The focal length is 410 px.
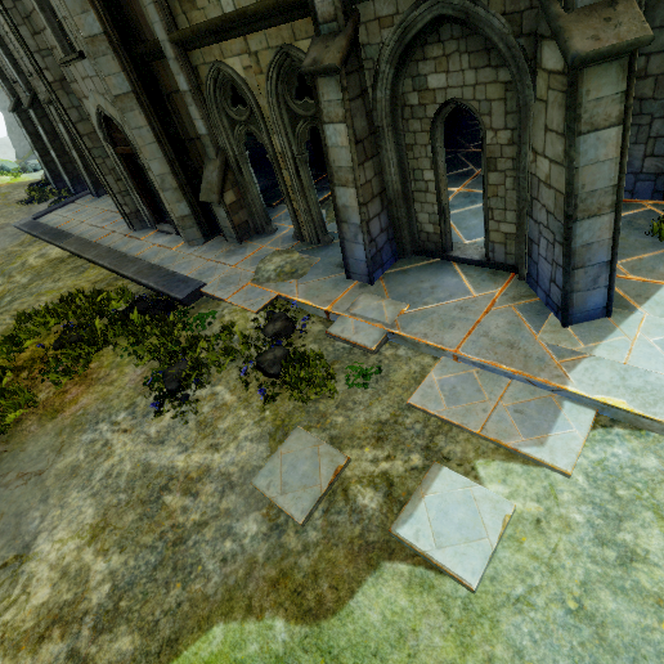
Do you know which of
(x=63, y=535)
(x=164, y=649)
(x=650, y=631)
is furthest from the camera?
(x=63, y=535)

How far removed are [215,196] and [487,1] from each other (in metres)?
7.47

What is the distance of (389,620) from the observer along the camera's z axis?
4231mm

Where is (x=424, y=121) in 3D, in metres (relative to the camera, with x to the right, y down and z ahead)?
(1.56, -3.57, 6.76)

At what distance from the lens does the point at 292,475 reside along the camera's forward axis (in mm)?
5641

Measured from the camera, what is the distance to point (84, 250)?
46.3ft

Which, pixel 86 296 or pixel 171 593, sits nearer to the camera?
pixel 171 593

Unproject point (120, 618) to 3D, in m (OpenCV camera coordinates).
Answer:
(-2.51, 3.39, 5.12)

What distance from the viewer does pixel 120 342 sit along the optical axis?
9.05 m

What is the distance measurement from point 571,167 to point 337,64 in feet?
12.0

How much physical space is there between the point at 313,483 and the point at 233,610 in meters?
1.59

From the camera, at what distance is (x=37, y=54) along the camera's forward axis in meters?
11.3

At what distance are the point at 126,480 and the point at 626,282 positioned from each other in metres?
8.60

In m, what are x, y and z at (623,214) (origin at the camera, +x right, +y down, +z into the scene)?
(5.81, -2.36, 7.98)

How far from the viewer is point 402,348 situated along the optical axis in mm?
7034

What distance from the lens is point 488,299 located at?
7087 millimetres

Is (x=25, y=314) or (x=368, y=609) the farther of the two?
(x=25, y=314)

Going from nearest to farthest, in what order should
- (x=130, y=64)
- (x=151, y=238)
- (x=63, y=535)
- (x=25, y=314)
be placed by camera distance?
(x=63, y=535), (x=130, y=64), (x=25, y=314), (x=151, y=238)

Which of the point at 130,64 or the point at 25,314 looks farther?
the point at 25,314

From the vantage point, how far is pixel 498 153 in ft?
20.7

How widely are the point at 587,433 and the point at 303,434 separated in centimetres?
368

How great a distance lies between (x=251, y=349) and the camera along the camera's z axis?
8023 millimetres

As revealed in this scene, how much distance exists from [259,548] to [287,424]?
69.9 inches
